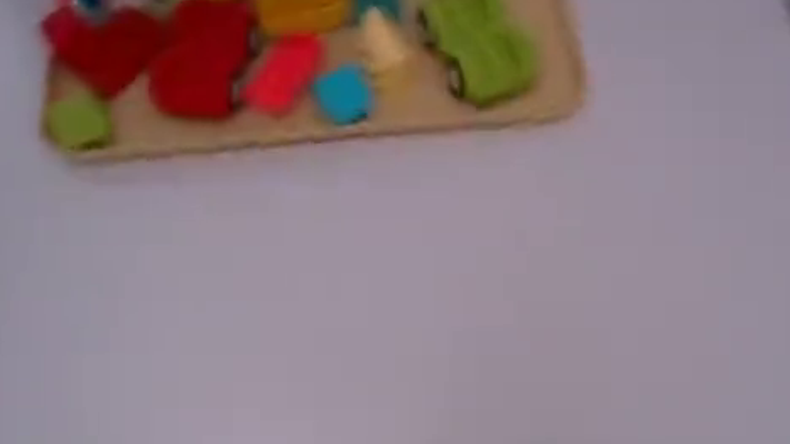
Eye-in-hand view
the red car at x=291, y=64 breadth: 0.036 metres
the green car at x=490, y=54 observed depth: 0.447 metres
